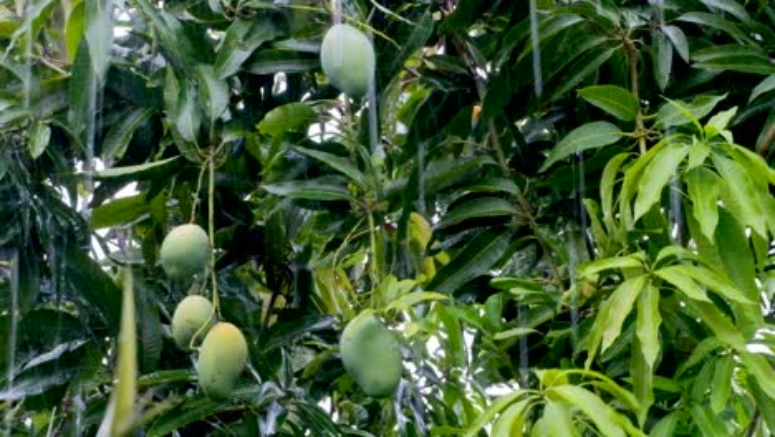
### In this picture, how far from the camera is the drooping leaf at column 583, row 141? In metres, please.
2.59

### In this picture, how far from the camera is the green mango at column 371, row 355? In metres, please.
2.40

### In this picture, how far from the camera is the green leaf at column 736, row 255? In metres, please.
2.35

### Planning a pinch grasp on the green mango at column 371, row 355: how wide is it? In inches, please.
3

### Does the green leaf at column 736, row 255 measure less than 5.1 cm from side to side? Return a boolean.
true

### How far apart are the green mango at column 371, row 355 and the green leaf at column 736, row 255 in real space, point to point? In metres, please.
0.47

